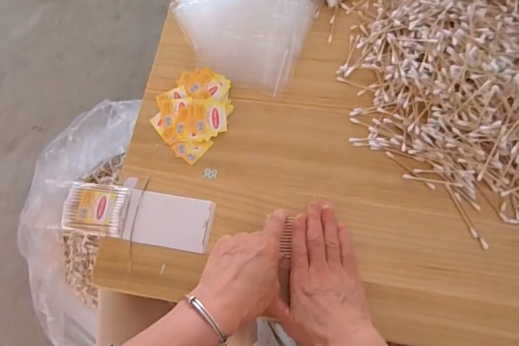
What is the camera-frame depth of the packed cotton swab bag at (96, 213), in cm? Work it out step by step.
Opposite edges: (63, 205), (126, 213)
Physical span parallel to the image plane ~ 7.7 cm
Apparent span = sqrt((126 - 63)**2 + (213 - 205)**2) = 64 px
Focal length ~ 400 px
Distance from the camera = focal length * physical span / apparent span = 400 * 7.7 / 64 = 48.1 cm
